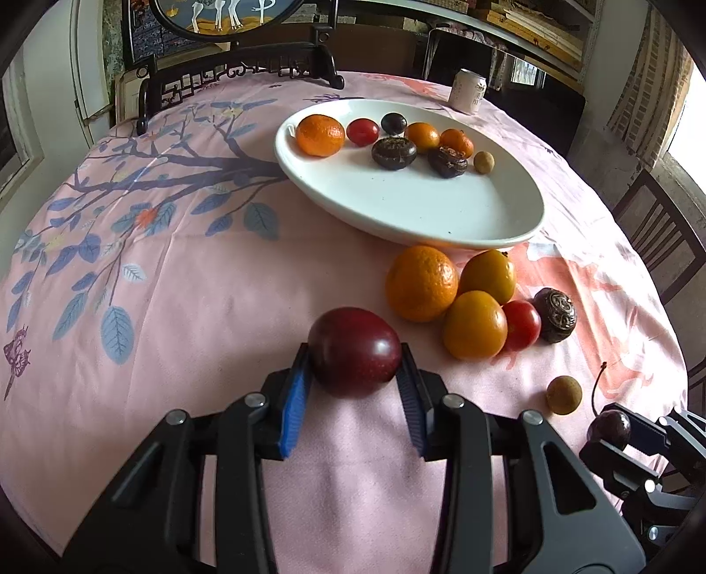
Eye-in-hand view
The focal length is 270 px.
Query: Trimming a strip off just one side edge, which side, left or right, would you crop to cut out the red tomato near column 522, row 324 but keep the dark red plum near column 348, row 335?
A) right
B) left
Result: A
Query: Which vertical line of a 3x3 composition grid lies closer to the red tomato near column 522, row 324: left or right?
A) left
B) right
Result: B
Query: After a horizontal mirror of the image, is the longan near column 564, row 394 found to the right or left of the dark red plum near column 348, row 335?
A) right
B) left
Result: B
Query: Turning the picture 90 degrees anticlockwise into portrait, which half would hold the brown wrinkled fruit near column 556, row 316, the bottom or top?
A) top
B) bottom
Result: A
